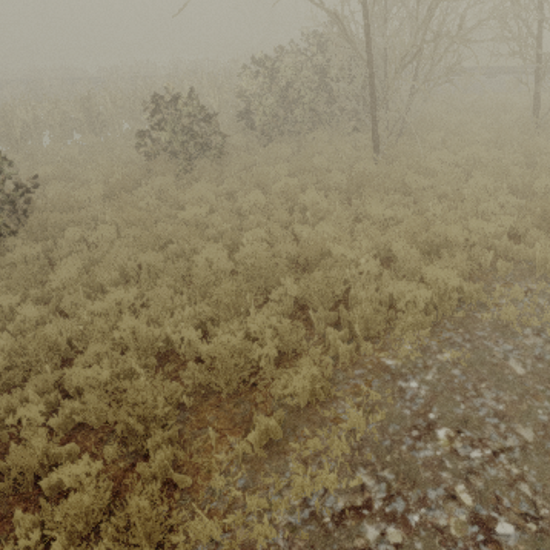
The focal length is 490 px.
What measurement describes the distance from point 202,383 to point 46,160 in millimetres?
12264

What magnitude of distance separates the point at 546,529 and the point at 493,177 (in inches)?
295

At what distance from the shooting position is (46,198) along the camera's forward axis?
37.5ft

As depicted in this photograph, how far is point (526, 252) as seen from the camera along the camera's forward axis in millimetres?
7732

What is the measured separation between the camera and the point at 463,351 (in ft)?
20.1

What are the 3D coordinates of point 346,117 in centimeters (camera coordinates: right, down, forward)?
(245, -539, 1609)

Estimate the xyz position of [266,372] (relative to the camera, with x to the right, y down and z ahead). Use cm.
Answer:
(-7, 114, 614)

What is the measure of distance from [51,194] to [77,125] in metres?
8.33

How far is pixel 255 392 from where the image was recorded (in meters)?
6.07

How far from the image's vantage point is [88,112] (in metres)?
18.6

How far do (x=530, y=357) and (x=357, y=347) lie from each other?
2.13 m

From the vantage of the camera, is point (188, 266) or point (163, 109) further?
point (163, 109)

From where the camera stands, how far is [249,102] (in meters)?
15.7

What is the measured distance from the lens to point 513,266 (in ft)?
25.1

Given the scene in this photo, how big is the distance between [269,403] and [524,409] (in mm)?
2798

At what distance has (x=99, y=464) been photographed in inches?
197

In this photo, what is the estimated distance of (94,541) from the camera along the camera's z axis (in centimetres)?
479

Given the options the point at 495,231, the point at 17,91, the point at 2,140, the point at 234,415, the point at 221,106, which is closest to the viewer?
the point at 234,415

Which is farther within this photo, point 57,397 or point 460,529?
point 57,397

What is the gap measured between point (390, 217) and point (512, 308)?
372 cm

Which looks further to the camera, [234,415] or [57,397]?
[57,397]

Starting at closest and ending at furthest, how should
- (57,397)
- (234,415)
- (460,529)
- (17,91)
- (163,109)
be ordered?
1. (460,529)
2. (234,415)
3. (57,397)
4. (163,109)
5. (17,91)

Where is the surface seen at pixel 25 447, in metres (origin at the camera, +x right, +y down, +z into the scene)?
(-2.51, 1.72, 5.55)
